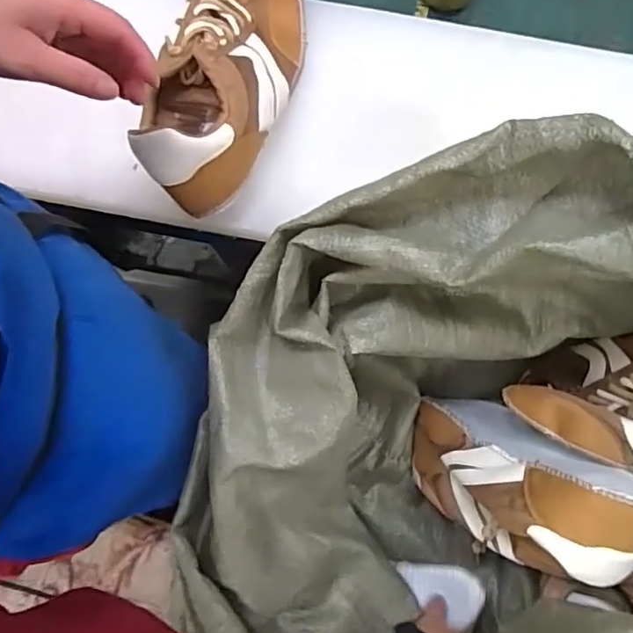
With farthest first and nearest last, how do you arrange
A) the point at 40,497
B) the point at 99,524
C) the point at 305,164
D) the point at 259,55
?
the point at 305,164, the point at 259,55, the point at 99,524, the point at 40,497

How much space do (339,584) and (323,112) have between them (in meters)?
0.44

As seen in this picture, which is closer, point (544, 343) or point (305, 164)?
point (544, 343)

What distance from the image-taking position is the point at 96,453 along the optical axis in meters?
0.40

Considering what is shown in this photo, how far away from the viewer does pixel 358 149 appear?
55.8 centimetres

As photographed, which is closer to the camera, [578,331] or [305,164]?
[578,331]

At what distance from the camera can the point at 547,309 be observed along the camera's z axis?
477mm

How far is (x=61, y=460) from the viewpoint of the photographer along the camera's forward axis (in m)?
0.38

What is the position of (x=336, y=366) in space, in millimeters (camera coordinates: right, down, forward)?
(18, 36, 442)

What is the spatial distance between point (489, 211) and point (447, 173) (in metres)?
0.04

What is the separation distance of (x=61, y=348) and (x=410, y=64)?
407mm

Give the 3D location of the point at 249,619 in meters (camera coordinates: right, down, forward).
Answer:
(-0.050, 0.241, 0.477)

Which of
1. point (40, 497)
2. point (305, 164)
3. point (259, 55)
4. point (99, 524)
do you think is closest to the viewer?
point (40, 497)

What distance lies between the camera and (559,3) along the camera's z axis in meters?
0.63

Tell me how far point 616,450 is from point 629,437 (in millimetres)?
15

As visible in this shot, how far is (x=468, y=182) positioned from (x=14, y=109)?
443mm

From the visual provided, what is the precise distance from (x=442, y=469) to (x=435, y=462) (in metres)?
0.01

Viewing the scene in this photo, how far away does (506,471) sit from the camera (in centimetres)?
46.5

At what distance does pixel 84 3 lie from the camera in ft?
1.09

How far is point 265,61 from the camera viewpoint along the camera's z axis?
503mm

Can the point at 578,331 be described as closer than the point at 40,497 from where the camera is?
No

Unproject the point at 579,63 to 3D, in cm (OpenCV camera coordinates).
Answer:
(25.6, -24.5, 52.9)

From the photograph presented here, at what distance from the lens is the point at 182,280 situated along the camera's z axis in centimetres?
120.4
